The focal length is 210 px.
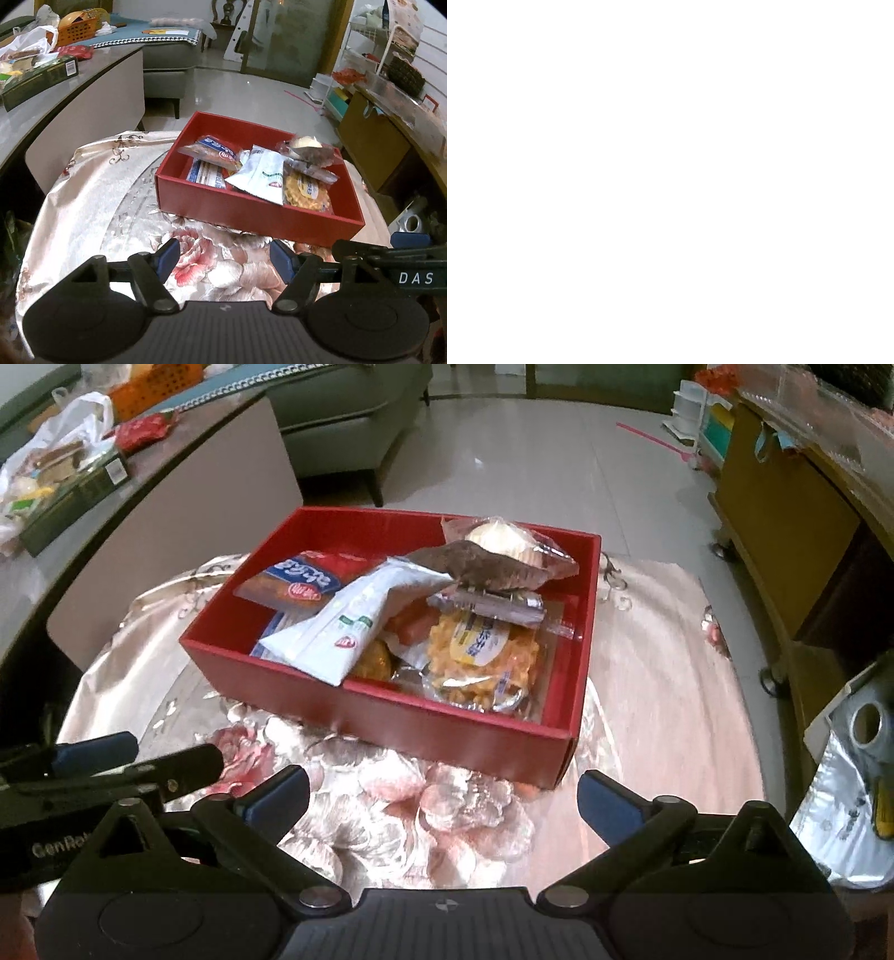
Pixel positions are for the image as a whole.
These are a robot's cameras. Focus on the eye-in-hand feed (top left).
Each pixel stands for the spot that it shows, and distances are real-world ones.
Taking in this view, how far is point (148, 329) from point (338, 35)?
1.935 metres

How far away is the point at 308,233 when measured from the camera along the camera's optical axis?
0.844ft

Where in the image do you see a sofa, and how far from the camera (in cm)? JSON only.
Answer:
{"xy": [167, 56], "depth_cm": 65.3}

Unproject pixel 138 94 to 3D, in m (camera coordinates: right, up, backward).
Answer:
(-0.305, 0.354, -0.630)

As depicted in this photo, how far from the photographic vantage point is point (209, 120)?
1.166 feet

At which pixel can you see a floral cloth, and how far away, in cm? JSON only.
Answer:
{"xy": [92, 196], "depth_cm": 27.2}

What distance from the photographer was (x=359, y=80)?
802mm

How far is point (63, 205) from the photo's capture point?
241 millimetres

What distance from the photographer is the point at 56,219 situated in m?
0.227

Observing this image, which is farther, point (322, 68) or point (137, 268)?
point (322, 68)

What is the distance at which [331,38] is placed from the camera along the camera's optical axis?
1.200m

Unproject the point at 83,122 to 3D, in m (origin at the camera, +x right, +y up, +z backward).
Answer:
(-0.284, 0.145, -0.329)

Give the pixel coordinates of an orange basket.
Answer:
[75, 30]

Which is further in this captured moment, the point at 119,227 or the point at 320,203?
the point at 320,203

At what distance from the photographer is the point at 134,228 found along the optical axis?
25.5 cm

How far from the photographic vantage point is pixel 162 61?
0.667 meters

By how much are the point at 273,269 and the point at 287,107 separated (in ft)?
4.052

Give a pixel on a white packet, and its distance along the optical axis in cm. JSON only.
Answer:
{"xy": [260, 179], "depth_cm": 24.7}

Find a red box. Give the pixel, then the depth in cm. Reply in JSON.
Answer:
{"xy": [260, 219], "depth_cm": 25.2}

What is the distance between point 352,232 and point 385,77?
2.964 ft

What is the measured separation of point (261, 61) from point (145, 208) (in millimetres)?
1801

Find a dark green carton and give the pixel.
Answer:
(39,78)

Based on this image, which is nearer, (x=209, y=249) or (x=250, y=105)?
(x=209, y=249)
